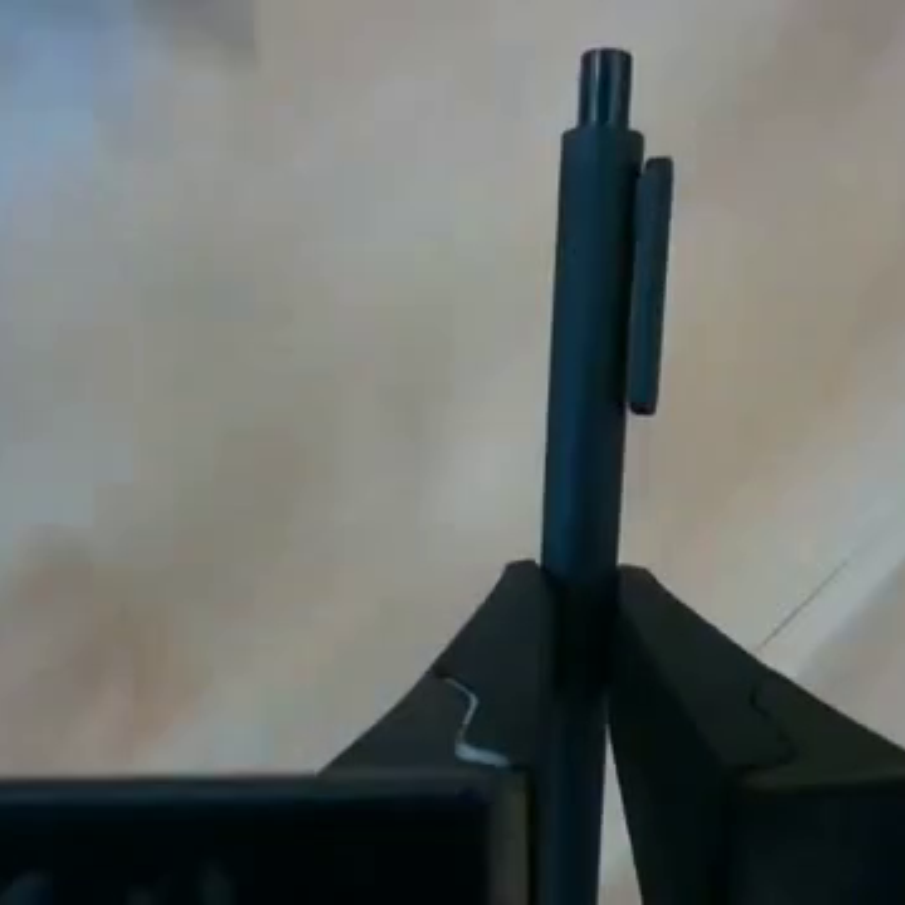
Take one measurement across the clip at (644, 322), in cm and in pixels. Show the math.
Actual size ≈ 2.8 cm
Opposite edges: (638, 413), (657, 158)
Apparent size = sqrt((657 - 638)^2 + (413 - 158)^2) = 256 px
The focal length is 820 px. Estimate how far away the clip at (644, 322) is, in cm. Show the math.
Distance = focal length * actual size / apparent size = 820 * 2.8 / 256 = 9.0 cm
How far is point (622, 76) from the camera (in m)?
0.09
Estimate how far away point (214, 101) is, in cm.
15.1
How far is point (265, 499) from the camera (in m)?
0.15
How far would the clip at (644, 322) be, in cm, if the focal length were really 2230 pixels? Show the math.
Distance = focal length * actual size / apparent size = 2230 * 2.8 / 256 = 24.4 cm
